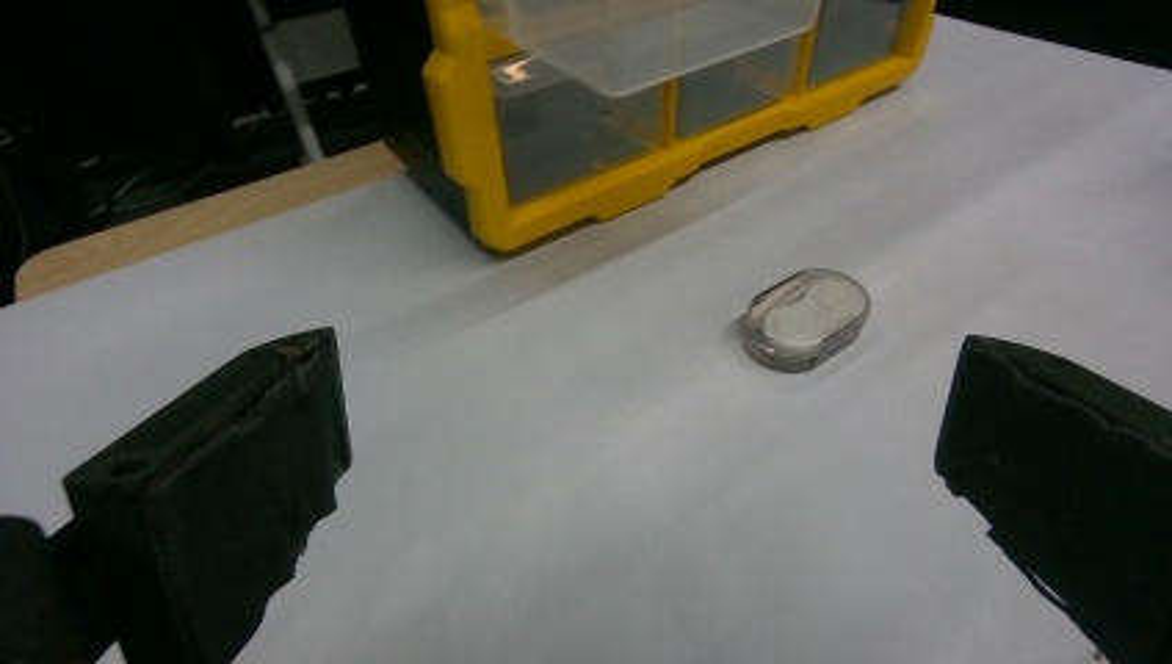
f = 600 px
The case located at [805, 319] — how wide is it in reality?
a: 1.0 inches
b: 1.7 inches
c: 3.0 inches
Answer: b
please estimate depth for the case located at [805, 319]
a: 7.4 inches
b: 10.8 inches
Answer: b
